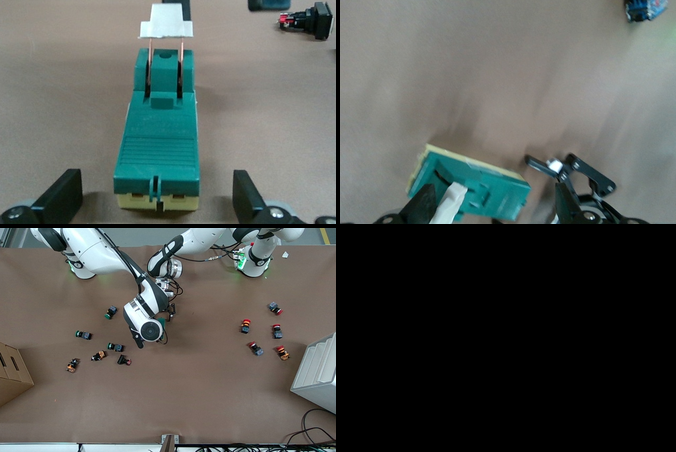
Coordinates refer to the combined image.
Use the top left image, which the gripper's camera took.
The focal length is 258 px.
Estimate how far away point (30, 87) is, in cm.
22.8
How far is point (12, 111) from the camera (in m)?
0.203
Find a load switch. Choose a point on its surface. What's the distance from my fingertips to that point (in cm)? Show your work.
Where the fingertips would meet: at (157, 184), depth ~ 16.4 cm
Load switch: at (159, 131), depth ~ 14.8 cm
Ahead = object depth - fingertip depth = 14.8 - 16.4 = -1.6 cm
Right of the fingertips ~ 0.2 cm
Down from the fingertips ~ -3.7 cm
Straight-line distance = sqrt(ahead**2 + right**2 + down**2) = sqrt((-1.6)**2 + 0.2**2 + (-3.7)**2) = 4.0 cm
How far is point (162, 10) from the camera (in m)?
0.193
